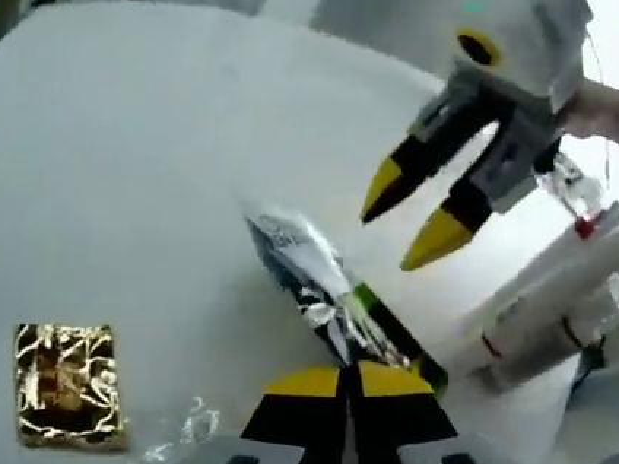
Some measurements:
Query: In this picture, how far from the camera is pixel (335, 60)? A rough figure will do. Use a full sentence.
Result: The range from the camera to pixel (335, 60) is 68 cm.
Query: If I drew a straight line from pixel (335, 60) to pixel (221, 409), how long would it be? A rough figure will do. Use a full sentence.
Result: The vector from pixel (335, 60) to pixel (221, 409) has a length of 76 cm.
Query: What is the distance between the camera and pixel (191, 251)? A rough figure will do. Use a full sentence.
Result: The estimated depth of pixel (191, 251) from the camera is 18 cm.
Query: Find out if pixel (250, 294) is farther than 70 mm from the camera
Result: Yes.
